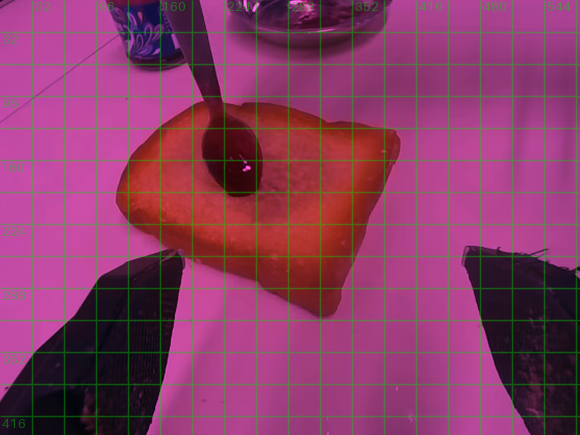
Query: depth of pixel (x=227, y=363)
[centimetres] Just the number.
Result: 17.5
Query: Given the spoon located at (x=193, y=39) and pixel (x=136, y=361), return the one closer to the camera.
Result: pixel (x=136, y=361)
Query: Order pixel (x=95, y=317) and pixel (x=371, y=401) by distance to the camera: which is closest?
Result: pixel (x=95, y=317)
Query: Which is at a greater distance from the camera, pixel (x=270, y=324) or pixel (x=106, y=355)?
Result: pixel (x=270, y=324)
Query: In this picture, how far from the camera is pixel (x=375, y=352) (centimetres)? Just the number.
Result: 17.5
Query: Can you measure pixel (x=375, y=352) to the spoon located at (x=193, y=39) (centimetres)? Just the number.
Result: 15.1
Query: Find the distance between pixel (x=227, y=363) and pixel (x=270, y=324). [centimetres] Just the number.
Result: 2.5
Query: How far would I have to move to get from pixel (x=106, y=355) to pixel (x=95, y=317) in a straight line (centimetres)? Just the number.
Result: 0.7
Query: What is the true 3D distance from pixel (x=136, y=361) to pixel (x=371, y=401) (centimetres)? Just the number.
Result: 11.8
